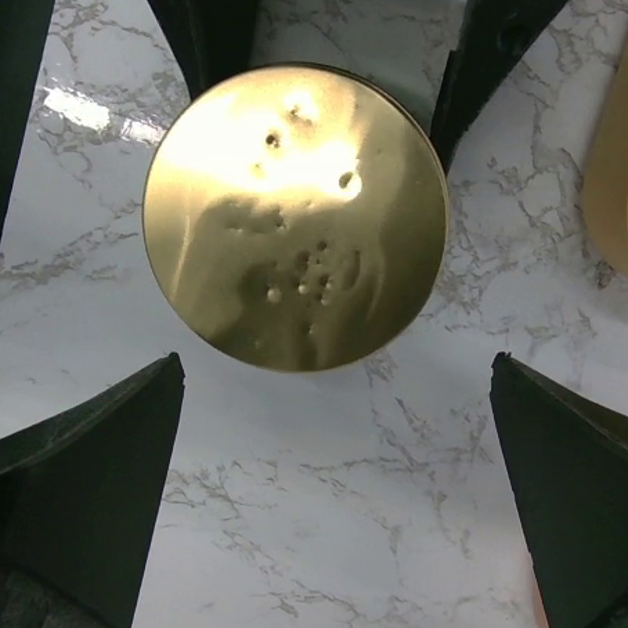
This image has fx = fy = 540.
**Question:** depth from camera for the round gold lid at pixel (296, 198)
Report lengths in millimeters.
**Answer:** Around 138 mm.

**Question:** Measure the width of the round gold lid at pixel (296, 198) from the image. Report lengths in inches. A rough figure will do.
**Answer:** Something like 3 in.

